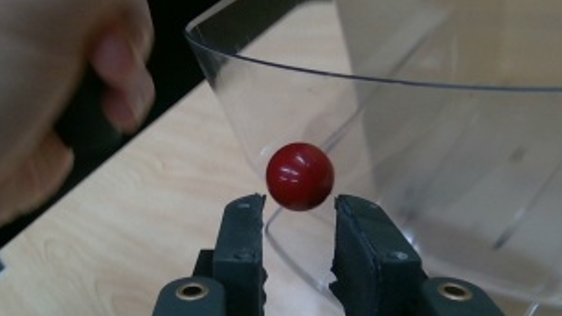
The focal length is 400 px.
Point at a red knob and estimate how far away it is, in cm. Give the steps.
Position in the image: (300, 175)
Edges: (300, 142), (300, 210)
Span in the image = 210 − 142 = 68 px
Actual span ≈ 1.7 cm
Distance from the camera = focal length × actual span ÷ span in the image = 400 × 1.7 ÷ 68 = 10.0 cm
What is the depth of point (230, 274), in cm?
7.4
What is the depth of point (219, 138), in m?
0.394
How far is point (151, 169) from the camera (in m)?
0.395
